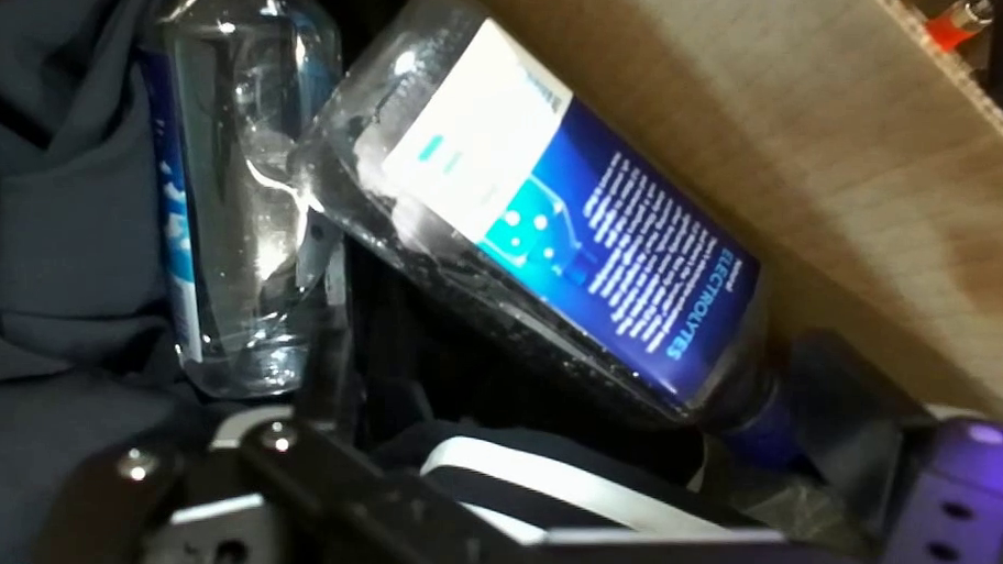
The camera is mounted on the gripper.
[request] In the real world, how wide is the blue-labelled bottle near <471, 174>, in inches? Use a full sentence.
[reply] To grasp the blue-labelled bottle near <471, 174>, the gripper must open about 2.5 in.
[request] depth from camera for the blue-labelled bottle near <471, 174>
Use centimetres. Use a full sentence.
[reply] From the lens, the blue-labelled bottle near <471, 174> is about 19.5 cm away.
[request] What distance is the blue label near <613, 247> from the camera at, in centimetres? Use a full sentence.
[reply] In this image, the depth of the blue label near <613, 247> is roughly 20.6 cm.
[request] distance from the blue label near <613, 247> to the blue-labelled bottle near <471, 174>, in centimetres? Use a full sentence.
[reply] The distance of the blue label near <613, 247> from the blue-labelled bottle near <471, 174> is about 4.2 cm.
